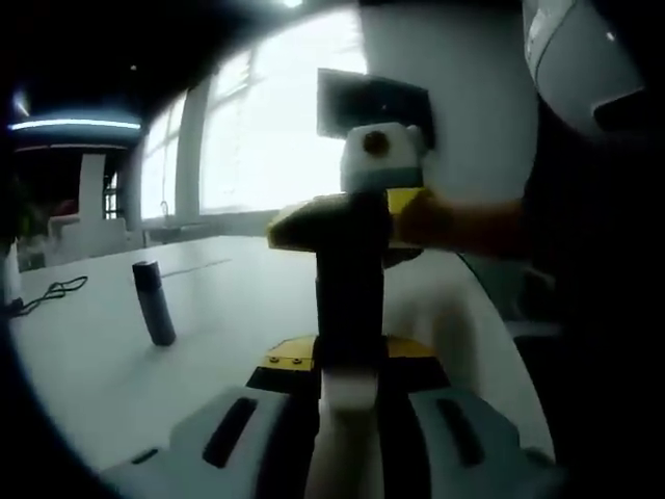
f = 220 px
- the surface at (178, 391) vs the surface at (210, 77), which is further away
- the surface at (210, 77)
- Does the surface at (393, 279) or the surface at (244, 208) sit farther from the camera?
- the surface at (244, 208)
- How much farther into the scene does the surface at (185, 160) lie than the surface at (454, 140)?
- 101.9 centimetres
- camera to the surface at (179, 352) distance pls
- 14.4 centimetres
